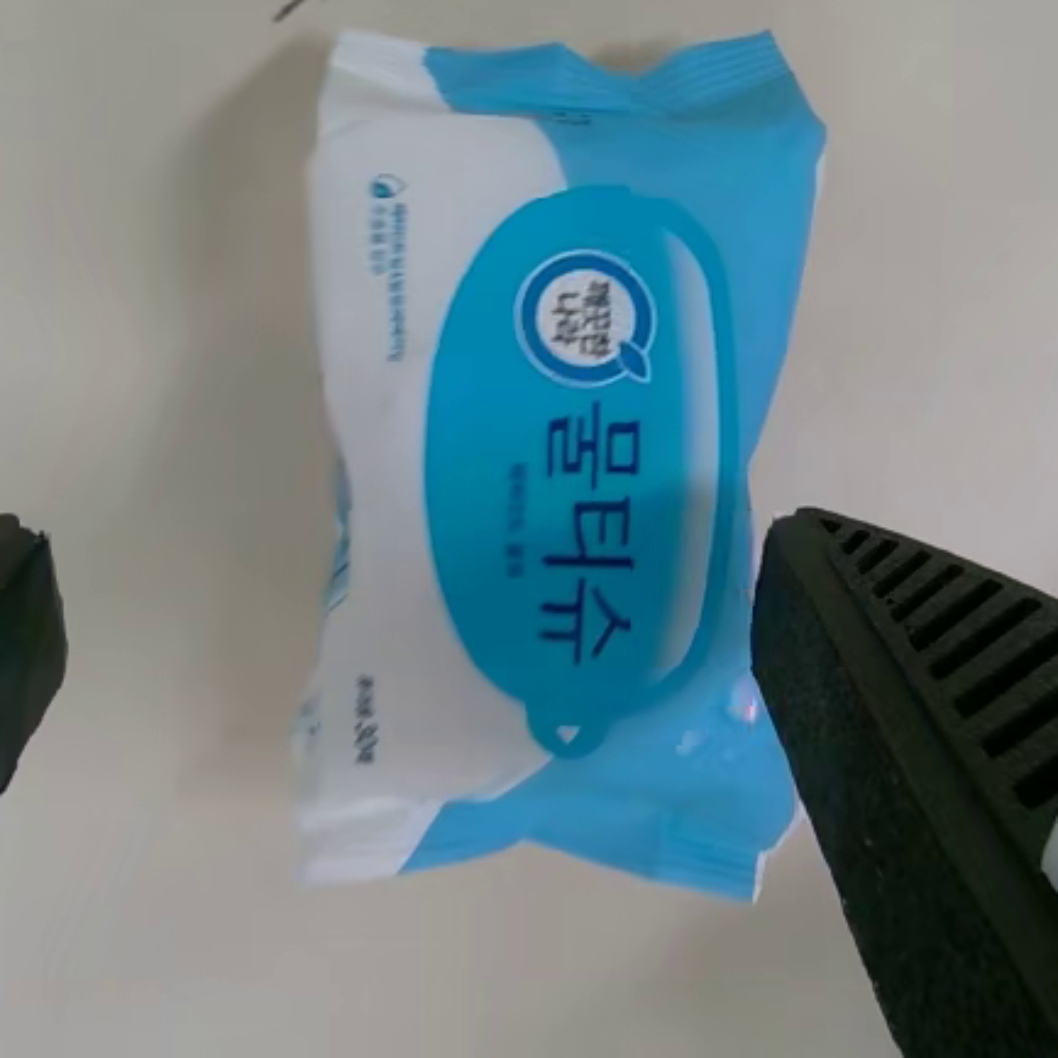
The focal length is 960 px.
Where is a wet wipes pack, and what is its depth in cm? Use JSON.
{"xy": [558, 240], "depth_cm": 14.3}
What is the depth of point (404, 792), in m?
0.151
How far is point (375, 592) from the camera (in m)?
0.146
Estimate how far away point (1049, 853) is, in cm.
6.5
